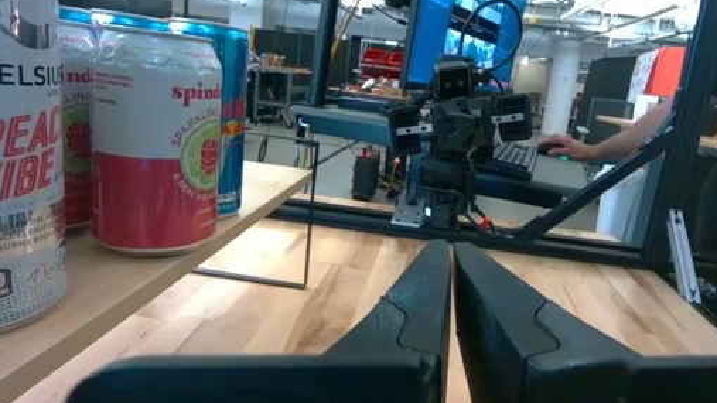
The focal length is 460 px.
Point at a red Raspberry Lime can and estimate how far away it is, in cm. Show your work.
Pixel: (77, 34)
Edge pixels: (76, 23), (76, 228)
Size in the image = 228 - 23 = 205 px
Actual size ~ 11.7 cm
Distance = focal length * actual size / size in the image = 460 * 11.7 / 205 = 26.3 cm
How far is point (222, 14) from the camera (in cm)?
419.4
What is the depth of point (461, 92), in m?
0.62
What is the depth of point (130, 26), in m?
0.24
